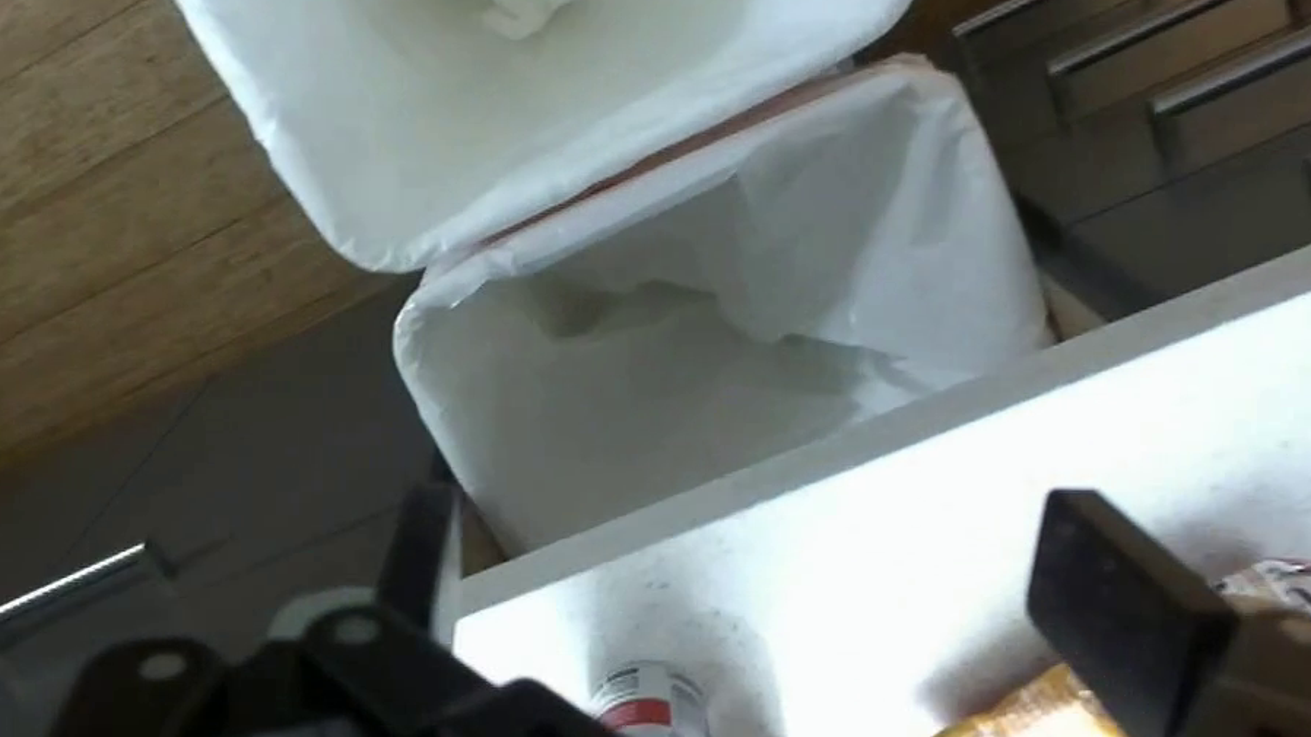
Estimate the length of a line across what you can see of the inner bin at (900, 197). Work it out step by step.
Actual size ≈ 37.5 cm
Opposite edges: (433, 436), (1006, 186)
Apparent size = √((1006 − 433)² + (436 − 186)²) = 625 px
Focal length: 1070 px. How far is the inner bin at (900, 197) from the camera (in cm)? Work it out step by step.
Depth = focal length × actual size ÷ apparent size = 1070 × 37.5 ÷ 625 = 64.2 cm
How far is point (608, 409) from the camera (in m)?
0.860
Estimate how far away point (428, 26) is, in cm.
91.8
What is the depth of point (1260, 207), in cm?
52.1
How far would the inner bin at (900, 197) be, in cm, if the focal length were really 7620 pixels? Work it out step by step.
Depth = focal length × actual size ÷ apparent size = 7620 × 37.5 ÷ 625 = 457.2 cm
